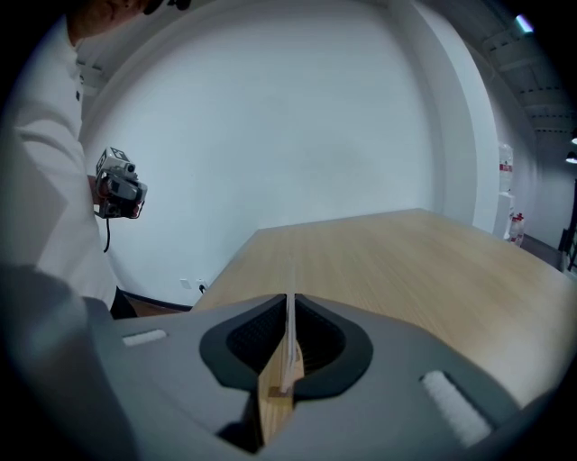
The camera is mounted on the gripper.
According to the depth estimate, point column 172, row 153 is 58 cm from the camera.
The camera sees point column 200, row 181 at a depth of 63 cm.
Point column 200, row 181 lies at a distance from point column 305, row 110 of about 64 cm.
